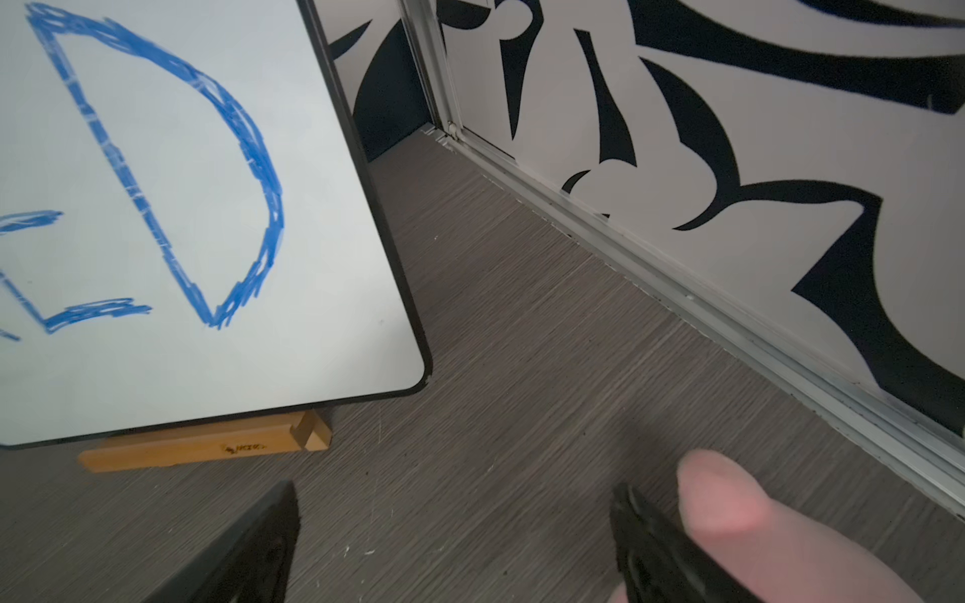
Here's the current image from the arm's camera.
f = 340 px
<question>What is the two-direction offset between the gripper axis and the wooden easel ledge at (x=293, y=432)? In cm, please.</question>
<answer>12.5 to the left; 9.6 down</answer>
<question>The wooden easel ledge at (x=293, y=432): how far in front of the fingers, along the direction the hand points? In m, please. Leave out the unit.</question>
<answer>0.114</answer>
